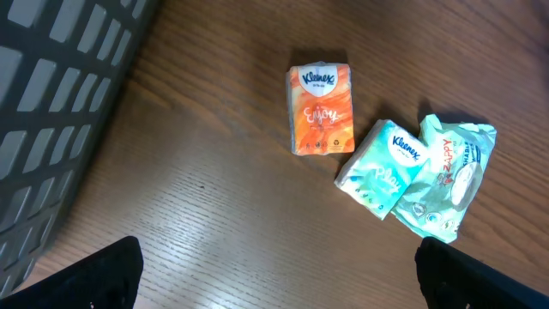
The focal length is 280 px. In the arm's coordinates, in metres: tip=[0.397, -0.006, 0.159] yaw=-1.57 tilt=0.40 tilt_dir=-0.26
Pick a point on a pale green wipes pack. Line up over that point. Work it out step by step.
Pale green wipes pack: pixel (446, 176)
Where the gripper would land: (256, 179)
Gap right in the picture ≈ 0.167 m
Gap up in the picture ≈ 0.007 m
Picture right, in the arm's axes = (cos(yaw), sin(yaw)) = (cos(-1.57), sin(-1.57)) = (0.001, -1.000)
Picture up, in the arm's axes = (-sin(yaw), cos(yaw)) = (1.000, 0.001)
Move = gap right × picture right + gap up × picture up = 0.167 × (0.001, -1.000) + 0.007 × (1.000, 0.001) = (0.007, -0.167) m
New position = tip + move = (0.397, -0.006) + (0.007, -0.167) = (0.404, -0.173) m
Length of the move = √(0.007² + (-0.167)²) = 0.167 m
Lined up to begin with (within 0.02 m)? 0.167 ≥ 0.02, so no
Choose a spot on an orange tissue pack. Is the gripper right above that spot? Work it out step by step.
Orange tissue pack: pixel (321, 109)
Where the gripper would land: (256, 179)
Gap right in the picture ≈ 0.053 m
Gap up in the picture ≈ 0.063 m
Picture right, in the arm's axes = (cos(yaw), sin(yaw)) = (cos(-1.57), sin(-1.57)) = (0.001, -1.000)
Picture up, in the arm's axes = (-sin(yaw), cos(yaw)) = (1.000, 0.001)
Move = gap right × picture right + gap up × picture up = 0.053 × (0.001, -1.000) + 0.063 × (1.000, 0.001) = (0.063, -0.053) m
New position = tip + move = (0.397, -0.006) + (0.063, -0.053) = (0.460, -0.059) m
Length of the move = √(0.063² + (-0.053)²) = 0.082 m
Lined up (within 0.02 m)? 0.082 ≥ 0.02, so no
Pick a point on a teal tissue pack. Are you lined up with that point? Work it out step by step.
Teal tissue pack: pixel (380, 167)
Where the gripper would land: (256, 179)
Gap right in the picture ≈ 0.106 m
Gap up in the picture ≈ 0.015 m
Picture right, in the arm's axes = (cos(yaw), sin(yaw)) = (cos(-1.57), sin(-1.57)) = (0.001, -1.000)
Picture up, in the arm's axes = (-sin(yaw), cos(yaw)) = (1.000, 0.001)
Move = gap right × picture right + gap up × picture up = 0.106 × (0.001, -1.000) + 0.015 × (1.000, 0.001) = (0.015, -0.106) m
New position = tip + move = (0.397, -0.006) + (0.015, -0.106) = (0.412, -0.112) m
Length of the move = √(0.015² + (-0.106)²) = 0.107 m
Lined up (within 0.02 m)? 0.107 ≥ 0.02, so no
